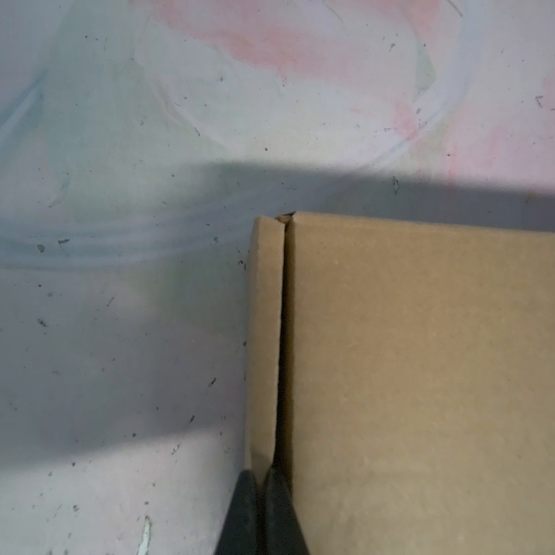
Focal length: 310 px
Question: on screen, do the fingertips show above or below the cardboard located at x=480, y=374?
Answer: The fingertips appear below the cardboard located at x=480, y=374 in the photo.

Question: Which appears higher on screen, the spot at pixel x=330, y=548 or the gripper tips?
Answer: The gripper tips are higher in the picture.

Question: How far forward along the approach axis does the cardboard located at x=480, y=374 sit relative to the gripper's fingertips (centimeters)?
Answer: 2.6 centimeters forward.

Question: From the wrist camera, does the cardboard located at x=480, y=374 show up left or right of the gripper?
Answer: Confirmed: right.

